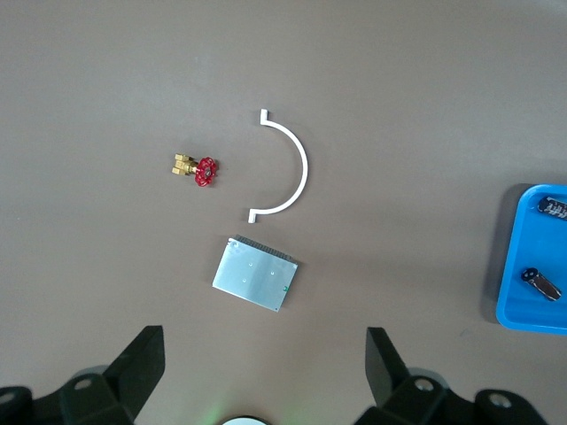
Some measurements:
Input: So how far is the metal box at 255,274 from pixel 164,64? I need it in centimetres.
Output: 40.1 centimetres.
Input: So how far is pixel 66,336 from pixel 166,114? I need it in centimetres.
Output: 49.7 centimetres.
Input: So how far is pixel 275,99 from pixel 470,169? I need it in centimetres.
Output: 36.1 centimetres.
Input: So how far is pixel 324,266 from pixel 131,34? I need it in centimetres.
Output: 53.2 centimetres.
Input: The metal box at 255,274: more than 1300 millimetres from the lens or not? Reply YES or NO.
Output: NO.
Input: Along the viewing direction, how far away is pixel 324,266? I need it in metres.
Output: 0.641 metres.
